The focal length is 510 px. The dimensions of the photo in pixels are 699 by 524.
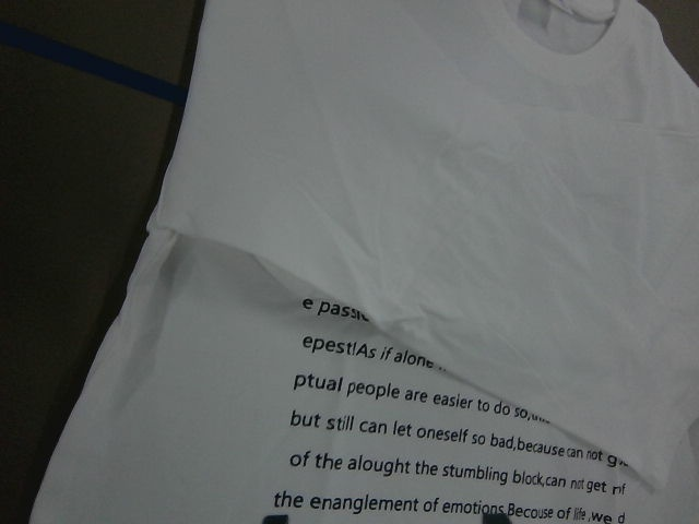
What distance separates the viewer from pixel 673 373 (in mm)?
437

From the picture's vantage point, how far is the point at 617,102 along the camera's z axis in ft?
1.421

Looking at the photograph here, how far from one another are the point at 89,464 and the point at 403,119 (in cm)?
26.1

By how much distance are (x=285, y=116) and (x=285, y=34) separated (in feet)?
0.161

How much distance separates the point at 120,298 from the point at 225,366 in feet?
0.205

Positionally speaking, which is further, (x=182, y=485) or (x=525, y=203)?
(x=525, y=203)

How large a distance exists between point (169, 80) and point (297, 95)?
0.233 ft

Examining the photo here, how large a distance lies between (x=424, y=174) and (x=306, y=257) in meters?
0.101

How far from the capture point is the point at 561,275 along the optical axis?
38.5cm

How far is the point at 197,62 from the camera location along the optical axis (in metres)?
0.271

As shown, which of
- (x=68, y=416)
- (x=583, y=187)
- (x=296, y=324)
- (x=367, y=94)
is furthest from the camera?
(x=583, y=187)

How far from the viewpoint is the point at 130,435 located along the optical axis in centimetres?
24.5

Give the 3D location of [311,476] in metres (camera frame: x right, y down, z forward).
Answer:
(-0.022, 0.119, 0.286)

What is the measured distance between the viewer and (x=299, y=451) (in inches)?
11.16

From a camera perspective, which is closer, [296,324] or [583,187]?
[296,324]

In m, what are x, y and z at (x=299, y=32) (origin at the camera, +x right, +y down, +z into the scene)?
(-0.030, -0.137, 0.300)

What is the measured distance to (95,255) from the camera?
243 mm

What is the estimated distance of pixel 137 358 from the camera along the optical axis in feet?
0.816

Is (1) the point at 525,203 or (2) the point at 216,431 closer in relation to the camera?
(2) the point at 216,431

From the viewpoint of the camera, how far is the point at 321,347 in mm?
294

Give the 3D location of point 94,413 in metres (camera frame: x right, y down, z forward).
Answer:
(-0.120, 0.070, 0.239)

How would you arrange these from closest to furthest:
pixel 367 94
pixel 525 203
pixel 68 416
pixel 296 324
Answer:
pixel 68 416
pixel 296 324
pixel 367 94
pixel 525 203

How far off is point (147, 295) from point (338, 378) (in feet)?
0.378
